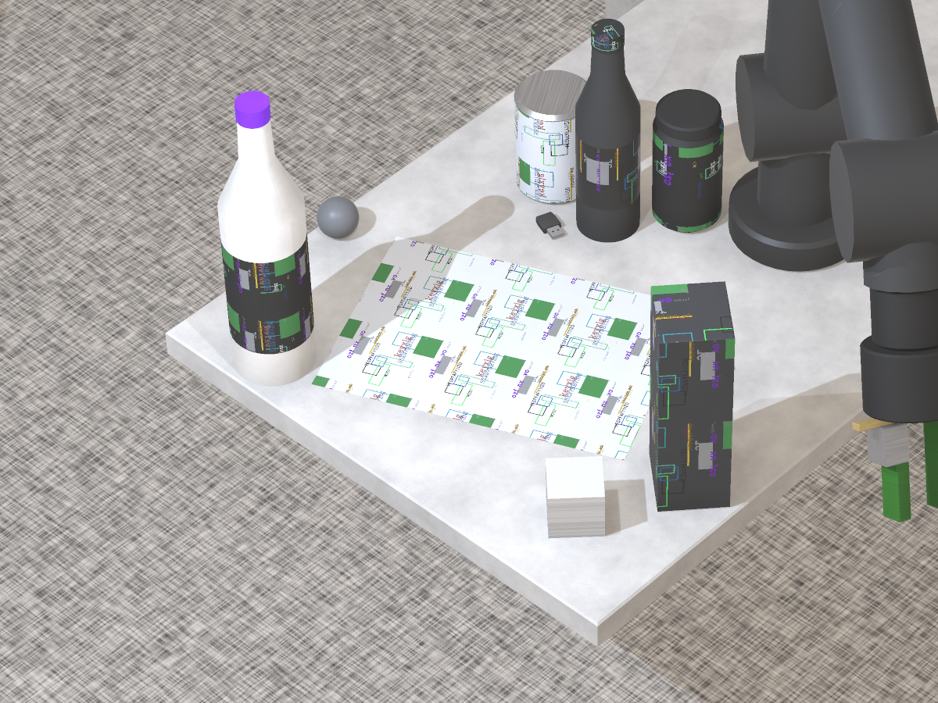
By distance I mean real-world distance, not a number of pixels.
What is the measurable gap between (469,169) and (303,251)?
0.335 m

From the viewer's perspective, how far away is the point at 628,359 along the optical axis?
10.920 ft

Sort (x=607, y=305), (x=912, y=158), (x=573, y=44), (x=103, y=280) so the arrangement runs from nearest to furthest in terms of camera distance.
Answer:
1. (x=912, y=158)
2. (x=607, y=305)
3. (x=103, y=280)
4. (x=573, y=44)

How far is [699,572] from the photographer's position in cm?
423.5

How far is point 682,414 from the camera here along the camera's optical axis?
310.9 centimetres

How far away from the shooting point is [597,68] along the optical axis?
3.322m

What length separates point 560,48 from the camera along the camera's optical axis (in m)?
4.930

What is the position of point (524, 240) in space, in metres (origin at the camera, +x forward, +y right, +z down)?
(3.449, 0.052, -0.104)

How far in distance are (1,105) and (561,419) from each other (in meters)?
1.791

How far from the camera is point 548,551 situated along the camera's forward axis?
3161 millimetres

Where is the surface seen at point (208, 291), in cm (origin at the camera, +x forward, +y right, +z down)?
(460.3, -32.6, -7.5)

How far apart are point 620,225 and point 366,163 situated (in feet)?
4.506

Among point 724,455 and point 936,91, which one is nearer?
point 724,455

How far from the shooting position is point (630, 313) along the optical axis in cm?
337.2

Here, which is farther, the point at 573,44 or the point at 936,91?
the point at 573,44

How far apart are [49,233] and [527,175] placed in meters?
1.355

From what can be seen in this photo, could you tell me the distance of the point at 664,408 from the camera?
3.104 metres
